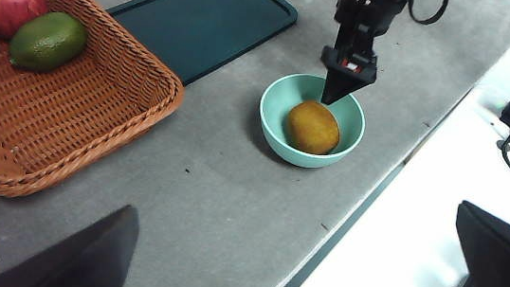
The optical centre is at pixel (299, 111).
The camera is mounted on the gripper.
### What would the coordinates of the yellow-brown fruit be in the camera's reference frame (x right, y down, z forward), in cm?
(1.7, 1.9, 48.1)

